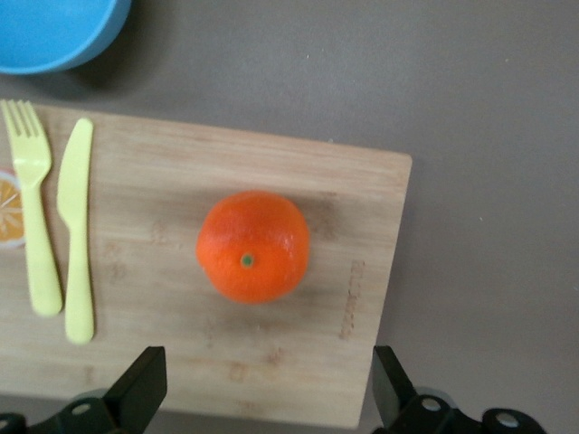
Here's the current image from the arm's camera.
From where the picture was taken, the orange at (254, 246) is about 0.206 metres away.
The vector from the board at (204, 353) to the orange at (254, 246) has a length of 0.133 metres.
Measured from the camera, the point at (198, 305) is 0.276 metres away.
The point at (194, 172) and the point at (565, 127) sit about 0.282 metres from each other.
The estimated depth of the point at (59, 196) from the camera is 0.252 metres.
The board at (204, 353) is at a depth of 0.286 metres.
